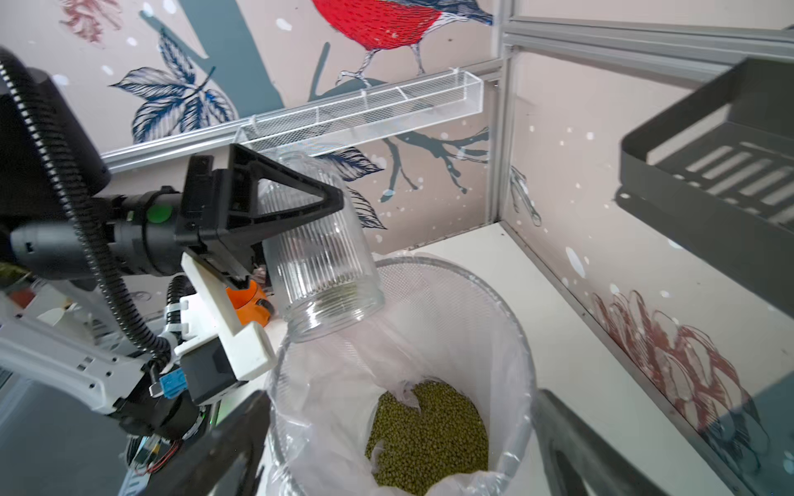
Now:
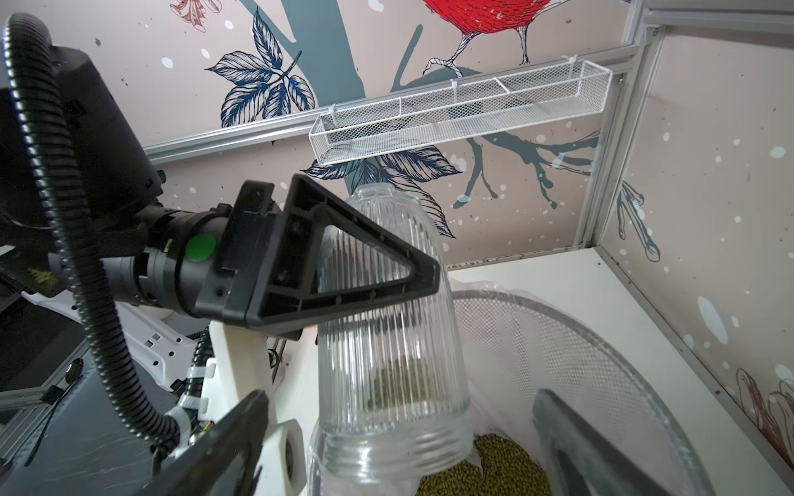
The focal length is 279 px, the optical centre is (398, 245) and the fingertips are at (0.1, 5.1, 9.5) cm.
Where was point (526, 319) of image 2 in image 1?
[428, 273]
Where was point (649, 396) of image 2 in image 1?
[499, 302]
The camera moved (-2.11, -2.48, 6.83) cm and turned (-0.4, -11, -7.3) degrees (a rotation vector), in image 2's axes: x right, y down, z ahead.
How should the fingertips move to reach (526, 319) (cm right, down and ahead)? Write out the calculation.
Same point in image 1: (428, 273)
Lens distortion: small
Corrected for the turn = (428, 273) rotated by (0.4, 11, 7.3) degrees = (480, 279)
Shift in x = 480 - 526 = -46 px
Pixels from centre = 480 - 398 = 82 px
Depth = (focal length · move right - pixels from centre · move ahead) / shift = (279 · (-2.11) - 82 · 6.83) / (-46) = (-588.69 - 560.06) / (-46) = -1148.75 / (-46) = 25.0 cm
Right of the camera ≈ 11.5 cm
Down from the camera ≈ 6.2 cm
Offset = (right, down, depth) - fingertips = (11.5, 6.2, 25.0) - (0.1, 5.1, 9.5) = (11.4, 1.1, 15.5) cm
Between the fingers? no
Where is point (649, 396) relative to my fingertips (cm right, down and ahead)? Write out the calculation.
Same point in image 1: (499, 302)
Lens distortion: small
Corrected for the turn = (499, 302) rotated by (0.4, 11, 7.3) degrees = (555, 322)
Shift in x = 555 - 649 = -94 px
Pixels from centre = 555 - 398 = 157 px
Depth = (focal length · move right - pixels from centre · move ahead) / shift = (279 · (-2.11) - 157 · 6.83) / (-94) = (-588.69 - 1072.31) / (-94) = -1661 / (-94) = 17.7 cm
Right of the camera ≈ 16.0 cm
Down from the camera ≈ 9.0 cm
Offset = (right, down, depth) - fingertips = (16.0, 9.0, 17.7) - (0.1, 5.1, 9.5) = (15.9, 3.9, 8.2) cm
Between the fingers? no
